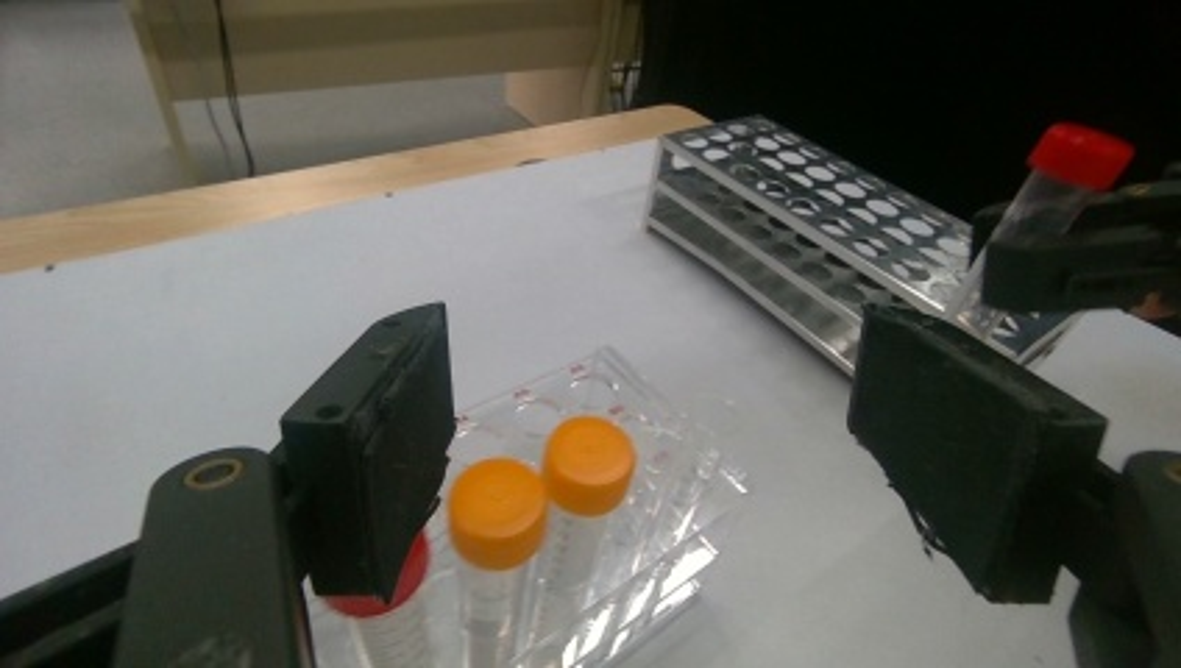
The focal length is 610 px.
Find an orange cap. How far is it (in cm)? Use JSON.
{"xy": [497, 494], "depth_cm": 12.3}
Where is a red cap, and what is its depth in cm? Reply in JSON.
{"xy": [1084, 157], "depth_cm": 15.8}
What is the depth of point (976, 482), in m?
0.07
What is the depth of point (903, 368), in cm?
8.7
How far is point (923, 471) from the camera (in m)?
0.08
